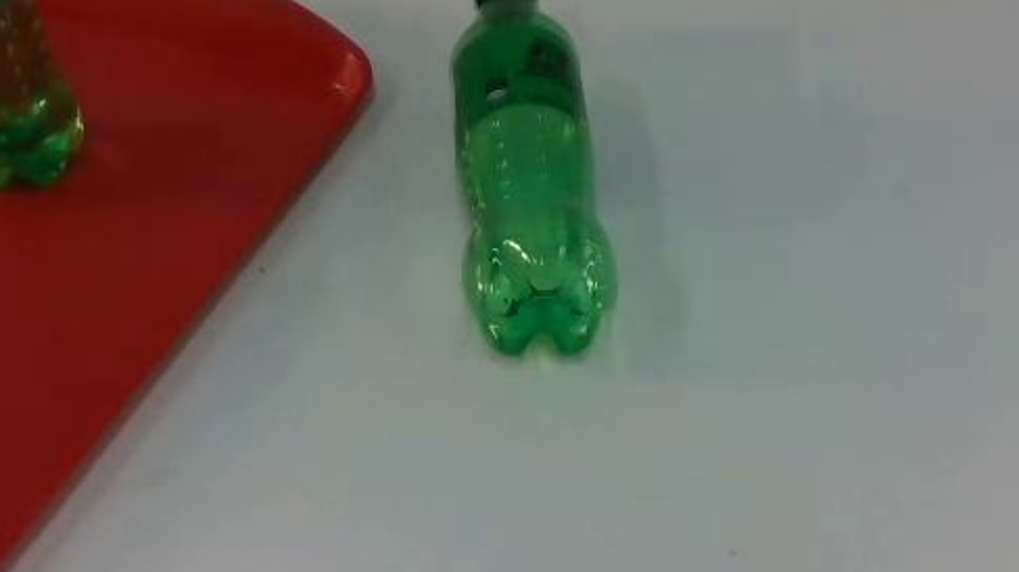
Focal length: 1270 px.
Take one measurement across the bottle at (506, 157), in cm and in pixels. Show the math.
Physical size ≈ 5.7 cm
Endpoints: (457, 161), (592, 151)
Size in the image = sqrt((592 - 457)^2 + (161 - 151)^2) = 135 px
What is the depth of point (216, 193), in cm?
58.6
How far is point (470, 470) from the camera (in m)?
0.48
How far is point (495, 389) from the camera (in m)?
0.50
